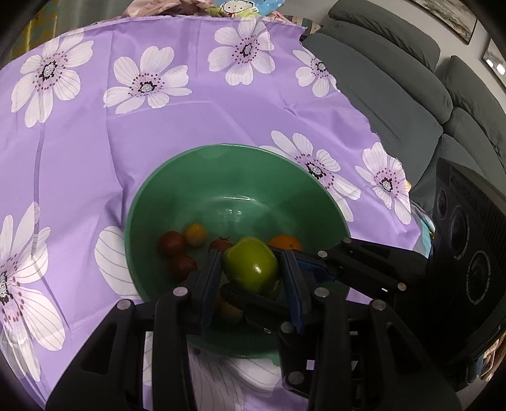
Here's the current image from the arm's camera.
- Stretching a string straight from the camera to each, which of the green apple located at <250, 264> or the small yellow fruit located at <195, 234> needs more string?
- the small yellow fruit
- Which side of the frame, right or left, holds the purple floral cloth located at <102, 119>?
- left
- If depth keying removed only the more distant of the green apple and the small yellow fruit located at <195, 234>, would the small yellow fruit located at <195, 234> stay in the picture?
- no
